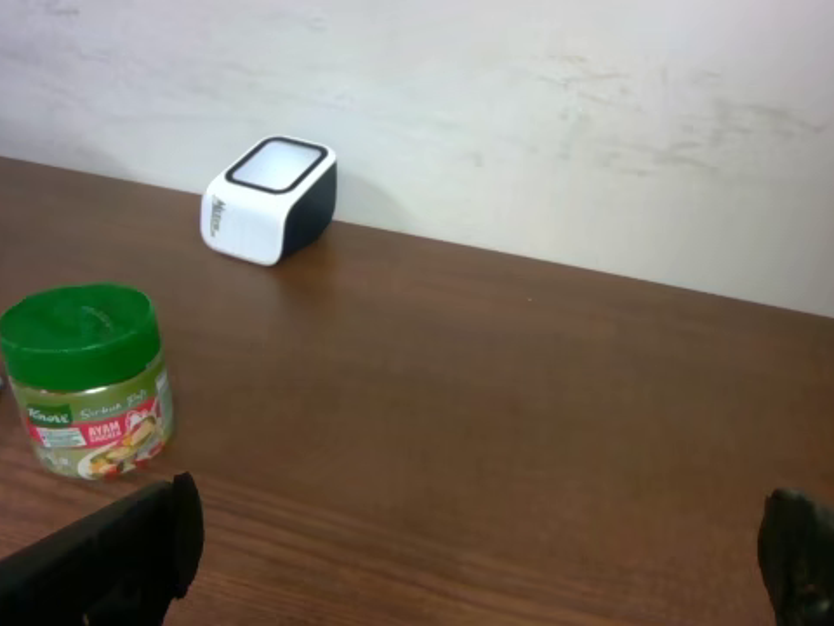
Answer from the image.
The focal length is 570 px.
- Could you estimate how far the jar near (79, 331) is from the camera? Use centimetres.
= 26.7
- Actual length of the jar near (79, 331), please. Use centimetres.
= 9.9
